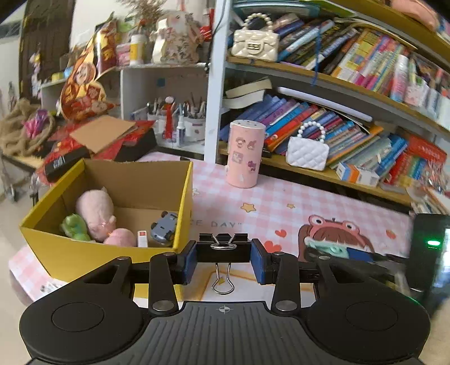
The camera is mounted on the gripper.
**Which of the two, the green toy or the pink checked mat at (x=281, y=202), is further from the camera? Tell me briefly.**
It would be the pink checked mat.

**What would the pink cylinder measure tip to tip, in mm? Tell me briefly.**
Somewhere around 179 millimeters.

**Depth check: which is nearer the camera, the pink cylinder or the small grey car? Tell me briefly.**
The small grey car is closest.

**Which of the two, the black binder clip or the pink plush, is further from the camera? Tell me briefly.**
The pink plush, it's more distant.

